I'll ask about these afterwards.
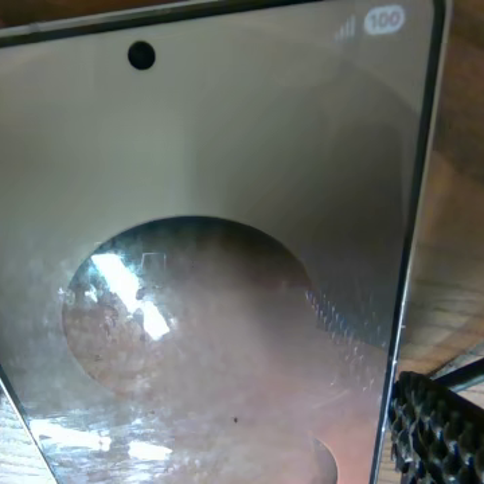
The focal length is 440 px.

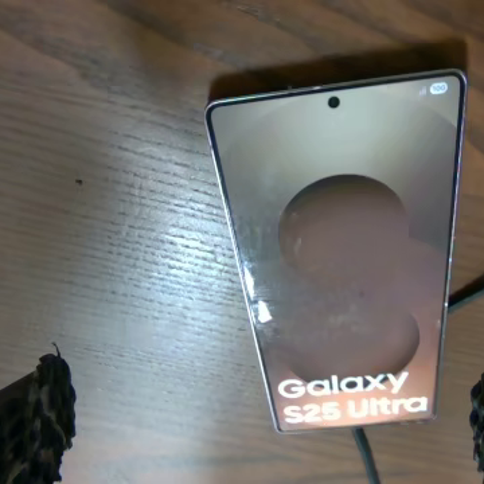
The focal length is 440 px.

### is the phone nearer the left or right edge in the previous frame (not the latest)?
left

